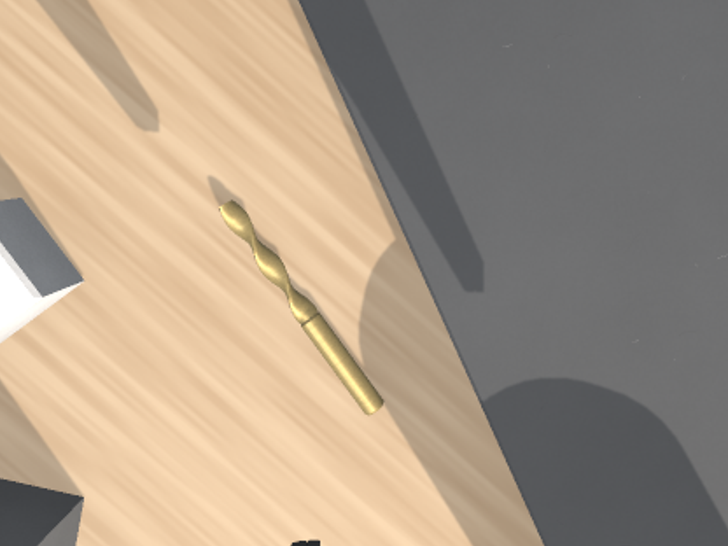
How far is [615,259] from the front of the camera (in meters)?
0.158

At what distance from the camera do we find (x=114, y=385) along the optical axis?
0.200 m

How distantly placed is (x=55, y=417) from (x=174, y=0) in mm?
111

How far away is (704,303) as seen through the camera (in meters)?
0.158

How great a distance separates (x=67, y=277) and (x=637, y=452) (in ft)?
0.459

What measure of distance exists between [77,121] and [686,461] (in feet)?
0.539

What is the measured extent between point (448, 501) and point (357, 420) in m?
0.032

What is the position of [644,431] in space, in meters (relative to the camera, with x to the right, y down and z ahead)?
(0.061, 0.034, 0.164)

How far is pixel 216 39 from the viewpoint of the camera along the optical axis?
183 mm

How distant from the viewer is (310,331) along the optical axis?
0.187 meters

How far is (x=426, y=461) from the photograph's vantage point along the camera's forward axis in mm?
197

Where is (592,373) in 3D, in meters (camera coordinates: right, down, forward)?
(0.050, 0.022, 0.163)

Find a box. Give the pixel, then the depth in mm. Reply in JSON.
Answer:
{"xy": [662, 156], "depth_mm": 154}

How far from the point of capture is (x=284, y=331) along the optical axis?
0.194 m

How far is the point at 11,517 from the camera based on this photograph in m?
0.191
